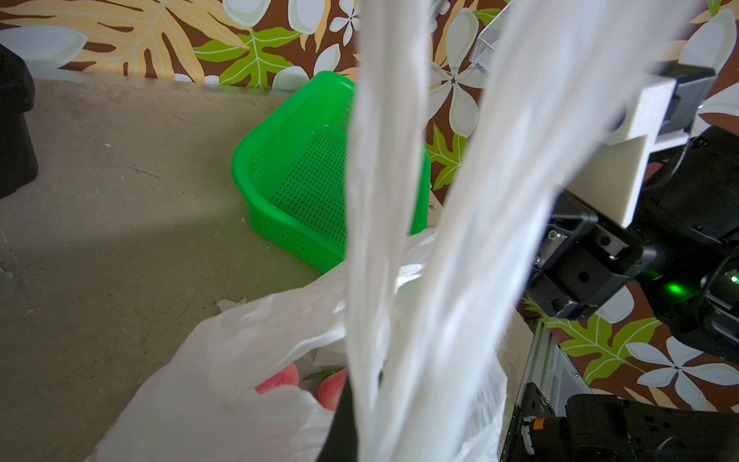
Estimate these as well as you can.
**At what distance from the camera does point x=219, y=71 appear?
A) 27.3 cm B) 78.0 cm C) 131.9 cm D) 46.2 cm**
D)

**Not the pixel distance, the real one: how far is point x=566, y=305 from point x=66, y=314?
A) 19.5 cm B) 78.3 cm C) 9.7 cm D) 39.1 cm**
D)

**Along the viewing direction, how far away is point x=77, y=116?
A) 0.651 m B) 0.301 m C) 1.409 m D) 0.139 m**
B)

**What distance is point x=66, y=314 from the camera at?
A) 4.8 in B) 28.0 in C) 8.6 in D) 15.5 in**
C)

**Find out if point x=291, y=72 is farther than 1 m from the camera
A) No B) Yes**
A)

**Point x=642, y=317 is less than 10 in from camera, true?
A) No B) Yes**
A)

